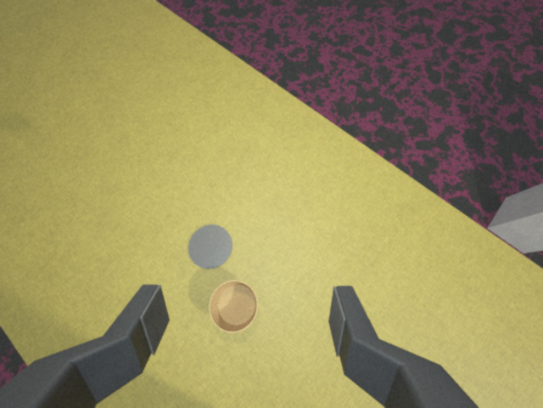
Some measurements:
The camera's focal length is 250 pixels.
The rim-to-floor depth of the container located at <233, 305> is 1.6 in.
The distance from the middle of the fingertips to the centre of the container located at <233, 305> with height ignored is 2.3 in.
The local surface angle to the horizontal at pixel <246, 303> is 0°.
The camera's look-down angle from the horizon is 71°.
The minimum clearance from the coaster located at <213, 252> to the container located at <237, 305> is 1.6 in.
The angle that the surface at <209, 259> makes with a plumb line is 90°.
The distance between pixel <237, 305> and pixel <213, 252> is 4.2 in.
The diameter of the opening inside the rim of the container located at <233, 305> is 3.0 in.
